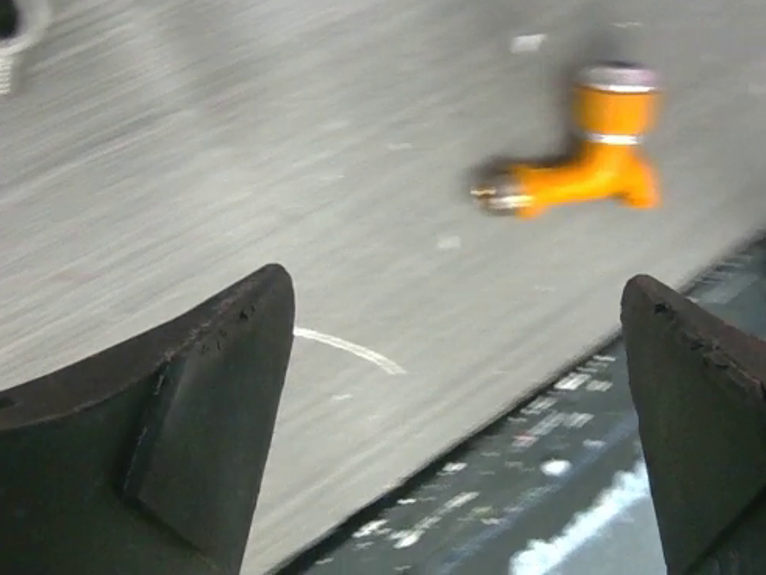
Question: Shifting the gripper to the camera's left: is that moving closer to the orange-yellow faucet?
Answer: no

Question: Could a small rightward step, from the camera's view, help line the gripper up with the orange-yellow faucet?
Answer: yes

